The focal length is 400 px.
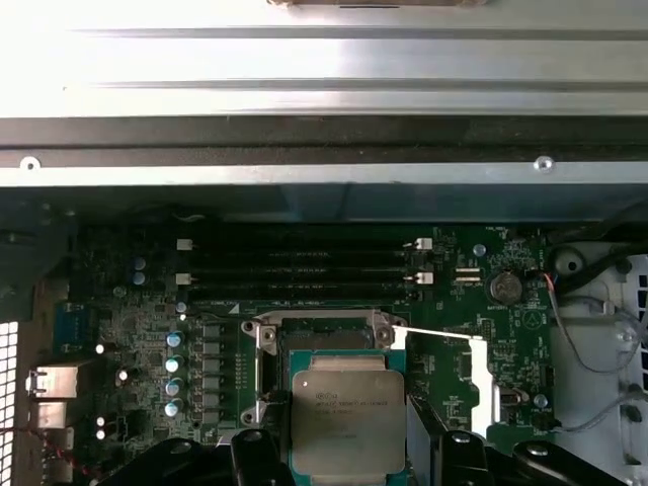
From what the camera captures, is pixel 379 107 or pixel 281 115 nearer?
pixel 281 115

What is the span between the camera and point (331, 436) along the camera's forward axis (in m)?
0.144

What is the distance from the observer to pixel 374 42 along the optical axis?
0.287 m

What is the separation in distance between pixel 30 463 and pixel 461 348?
0.253 meters

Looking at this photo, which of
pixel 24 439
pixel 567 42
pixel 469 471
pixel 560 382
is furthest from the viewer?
pixel 567 42

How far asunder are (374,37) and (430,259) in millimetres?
166

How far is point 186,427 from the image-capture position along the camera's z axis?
24.2 centimetres

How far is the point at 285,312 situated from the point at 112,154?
15.9 centimetres

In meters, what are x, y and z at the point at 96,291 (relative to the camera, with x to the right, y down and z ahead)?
(-0.143, 0.027, 0.249)

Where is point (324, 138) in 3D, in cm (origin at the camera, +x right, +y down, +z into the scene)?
(0.0, -2.9, 10.5)

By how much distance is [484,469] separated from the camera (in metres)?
0.091

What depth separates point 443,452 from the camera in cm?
9.9

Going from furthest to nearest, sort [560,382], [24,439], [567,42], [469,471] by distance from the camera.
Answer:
[567,42] > [560,382] > [24,439] > [469,471]

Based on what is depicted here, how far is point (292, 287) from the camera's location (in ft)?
0.815

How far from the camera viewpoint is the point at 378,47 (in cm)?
28.7

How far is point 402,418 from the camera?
0.474ft

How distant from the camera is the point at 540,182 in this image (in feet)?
0.347

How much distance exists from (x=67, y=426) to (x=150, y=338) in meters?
0.061

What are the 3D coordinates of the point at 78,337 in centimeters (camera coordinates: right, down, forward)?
(-15.0, 5.5, 24.2)

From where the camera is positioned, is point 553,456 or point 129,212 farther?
point 129,212

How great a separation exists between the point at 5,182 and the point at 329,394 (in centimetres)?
11.9

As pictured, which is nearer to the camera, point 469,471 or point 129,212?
point 469,471

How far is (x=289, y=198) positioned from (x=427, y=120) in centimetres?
10.0
